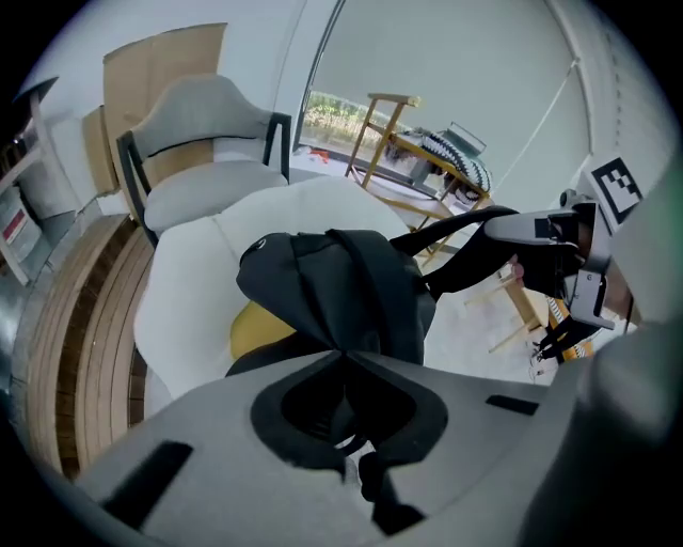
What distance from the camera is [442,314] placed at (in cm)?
106.8

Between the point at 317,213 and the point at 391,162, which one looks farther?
the point at 391,162

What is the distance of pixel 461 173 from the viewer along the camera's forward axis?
0.484 meters

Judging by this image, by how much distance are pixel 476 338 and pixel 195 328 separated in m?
1.682

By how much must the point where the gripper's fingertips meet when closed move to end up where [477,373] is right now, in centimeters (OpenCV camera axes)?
(100.9, 69.1, 75.4)

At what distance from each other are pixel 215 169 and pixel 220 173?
5.7 centimetres

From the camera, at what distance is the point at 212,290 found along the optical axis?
0.326 m

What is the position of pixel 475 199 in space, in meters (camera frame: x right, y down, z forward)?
(0.753, -0.418, 0.696)

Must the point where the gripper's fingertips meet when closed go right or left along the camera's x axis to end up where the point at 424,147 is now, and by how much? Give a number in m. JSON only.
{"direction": "right", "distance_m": 0.328}

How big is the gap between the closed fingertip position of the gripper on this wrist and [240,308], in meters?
0.386

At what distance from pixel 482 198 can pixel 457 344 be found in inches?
38.21

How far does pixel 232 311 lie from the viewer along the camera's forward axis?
0.359 meters

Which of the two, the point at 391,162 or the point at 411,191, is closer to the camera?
the point at 391,162

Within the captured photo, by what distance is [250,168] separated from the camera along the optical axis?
466 mm

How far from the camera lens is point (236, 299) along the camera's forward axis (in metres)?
0.374

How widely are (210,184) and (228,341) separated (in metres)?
0.436

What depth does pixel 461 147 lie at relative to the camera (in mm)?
462

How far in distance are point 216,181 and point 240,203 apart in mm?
162

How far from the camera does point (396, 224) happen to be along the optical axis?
548mm

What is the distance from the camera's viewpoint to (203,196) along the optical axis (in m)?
0.311

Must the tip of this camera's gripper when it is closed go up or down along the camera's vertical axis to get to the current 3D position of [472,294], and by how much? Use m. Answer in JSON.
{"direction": "down", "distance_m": 0.152}

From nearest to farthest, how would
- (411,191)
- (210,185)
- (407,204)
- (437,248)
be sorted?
(210,185) < (407,204) < (411,191) < (437,248)

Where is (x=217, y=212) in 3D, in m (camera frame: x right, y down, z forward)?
(-0.304, -0.152, 0.322)

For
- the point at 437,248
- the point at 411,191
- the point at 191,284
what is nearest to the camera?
the point at 191,284

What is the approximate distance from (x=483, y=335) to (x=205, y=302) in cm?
180.5

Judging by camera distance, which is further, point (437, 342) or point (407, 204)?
point (437, 342)

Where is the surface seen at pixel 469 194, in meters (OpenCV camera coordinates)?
(0.741, -0.457, 0.729)
